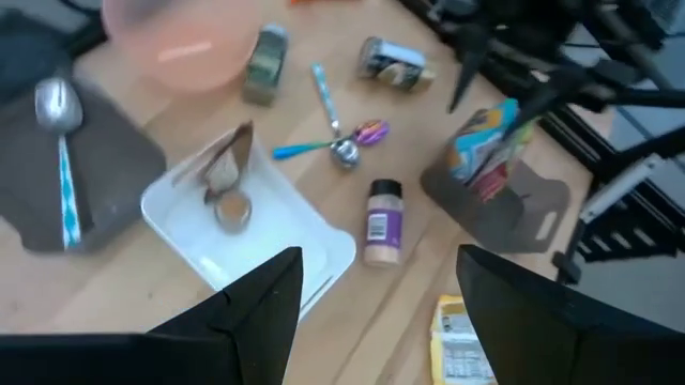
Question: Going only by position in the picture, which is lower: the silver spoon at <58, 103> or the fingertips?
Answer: the fingertips

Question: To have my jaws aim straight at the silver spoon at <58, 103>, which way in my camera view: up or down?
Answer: up

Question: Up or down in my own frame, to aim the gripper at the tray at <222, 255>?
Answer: down

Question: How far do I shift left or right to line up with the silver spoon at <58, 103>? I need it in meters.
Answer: left 0.328 meters

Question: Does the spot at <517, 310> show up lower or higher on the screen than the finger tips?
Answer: lower

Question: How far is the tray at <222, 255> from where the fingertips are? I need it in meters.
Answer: 0.339 meters

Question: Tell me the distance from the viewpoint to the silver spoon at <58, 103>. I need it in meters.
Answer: 0.379 meters

